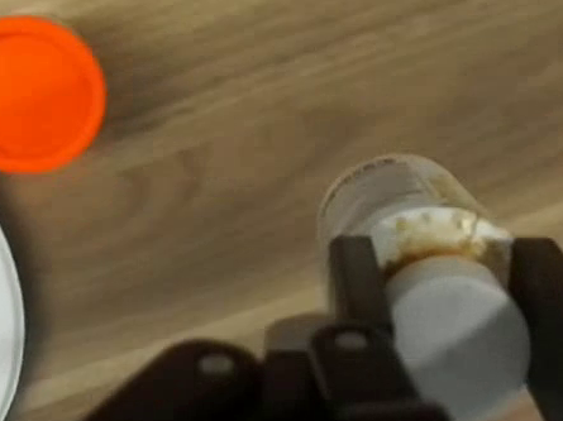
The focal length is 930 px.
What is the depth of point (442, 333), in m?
0.154
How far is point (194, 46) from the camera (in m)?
0.352
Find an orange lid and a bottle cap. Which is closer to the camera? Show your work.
Orange lid: pixel (24, 80), depth ≈ 29.4 cm
Bottle cap: pixel (457, 316), depth ≈ 15.4 cm
Depths: 15.4 < 29.4
Answer: bottle cap
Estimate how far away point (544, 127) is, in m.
0.385
